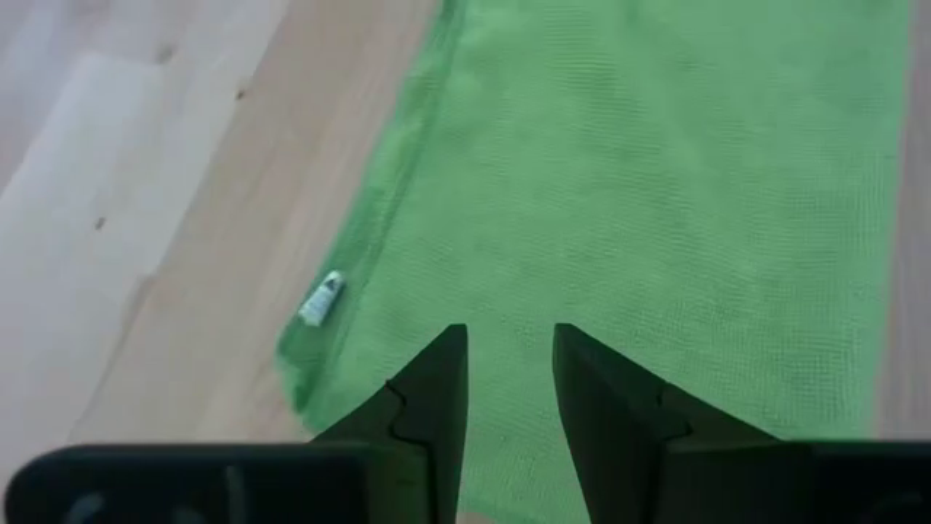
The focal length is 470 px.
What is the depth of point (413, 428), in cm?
6.1
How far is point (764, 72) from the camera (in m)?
0.199
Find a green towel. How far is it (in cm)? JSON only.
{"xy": [632, 176], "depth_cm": 19.1}
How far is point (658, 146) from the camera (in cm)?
19.4
